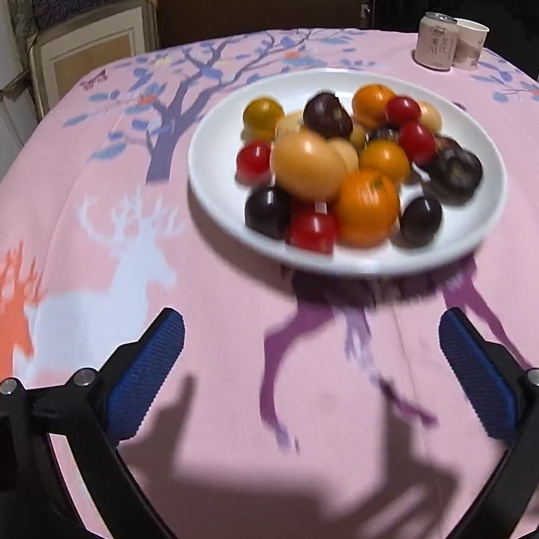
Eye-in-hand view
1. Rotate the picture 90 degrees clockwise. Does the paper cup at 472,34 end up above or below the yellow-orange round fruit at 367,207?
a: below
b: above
a
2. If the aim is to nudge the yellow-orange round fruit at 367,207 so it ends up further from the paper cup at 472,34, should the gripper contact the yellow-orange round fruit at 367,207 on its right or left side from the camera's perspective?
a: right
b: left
a
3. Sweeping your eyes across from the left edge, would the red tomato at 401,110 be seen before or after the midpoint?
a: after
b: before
a
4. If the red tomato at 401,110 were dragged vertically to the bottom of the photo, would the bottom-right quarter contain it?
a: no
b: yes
b
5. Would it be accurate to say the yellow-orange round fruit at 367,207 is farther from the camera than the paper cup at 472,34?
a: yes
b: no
b
